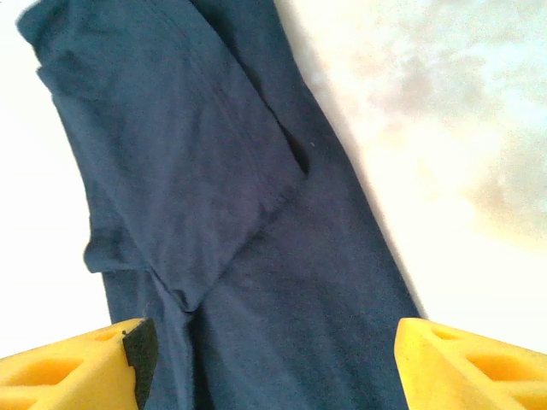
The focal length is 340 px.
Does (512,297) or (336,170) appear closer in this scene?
(512,297)

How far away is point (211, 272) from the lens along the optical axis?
0.185 m

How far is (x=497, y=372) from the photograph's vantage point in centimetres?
7.1

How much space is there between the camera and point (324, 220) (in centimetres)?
16.3

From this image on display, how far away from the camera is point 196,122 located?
191 mm

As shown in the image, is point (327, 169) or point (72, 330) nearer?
point (327, 169)

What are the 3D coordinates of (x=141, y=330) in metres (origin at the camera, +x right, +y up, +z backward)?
(-0.034, -0.031, -0.085)

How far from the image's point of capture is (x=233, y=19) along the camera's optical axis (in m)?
0.186

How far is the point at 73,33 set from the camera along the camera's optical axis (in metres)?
0.244

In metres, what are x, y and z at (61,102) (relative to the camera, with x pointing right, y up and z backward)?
(-0.151, 0.076, -0.237)

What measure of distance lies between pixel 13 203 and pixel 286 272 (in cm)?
31.1

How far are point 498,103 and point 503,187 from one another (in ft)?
0.107

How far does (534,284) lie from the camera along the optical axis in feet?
0.396

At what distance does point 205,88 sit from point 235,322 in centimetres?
13.2

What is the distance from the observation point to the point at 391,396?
5.64 inches

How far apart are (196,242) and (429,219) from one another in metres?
0.120

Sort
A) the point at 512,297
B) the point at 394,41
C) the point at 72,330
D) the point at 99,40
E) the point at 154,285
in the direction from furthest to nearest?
the point at 72,330 → the point at 99,40 → the point at 154,285 → the point at 394,41 → the point at 512,297
